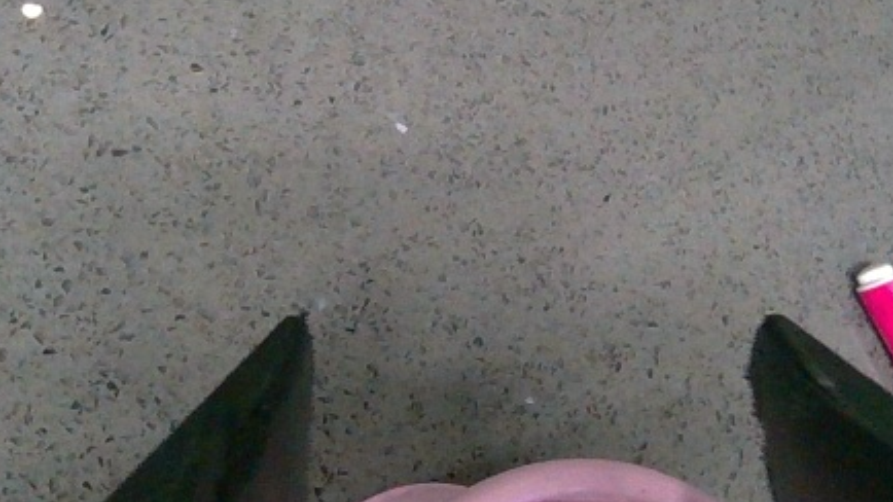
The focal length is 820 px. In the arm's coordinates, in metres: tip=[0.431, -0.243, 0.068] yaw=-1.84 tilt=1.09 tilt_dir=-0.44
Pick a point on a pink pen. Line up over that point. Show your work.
Pink pen: at (887, 297)
Going straight down, the gripper lands at: (311, 492)
Error right in the picture: about 0.181 m
Error up in the picture: about 0.066 m
Picture right, in the arm's axes = (cos(yaw), sin(yaw)) = (cos(-1.84), sin(-1.84)) = (-0.266, -0.964)
Picture up, in the arm's axes = (-sin(yaw), cos(yaw)) = (0.964, -0.266)
Move = error right * picture right + error up * picture up = 0.181 * (-0.266, -0.964) + 0.066 * (0.964, -0.266) = (0.015, -0.192) m
Goal = tip + move = (0.431, -0.243) + (0.015, -0.192) = (0.446, -0.435) m
Length of the move = sqrt(0.015^2 + (-0.192)^2) = 0.193 m
Lined up to begin with (within 0.02 m)? 0.193 >= 0.02, so no
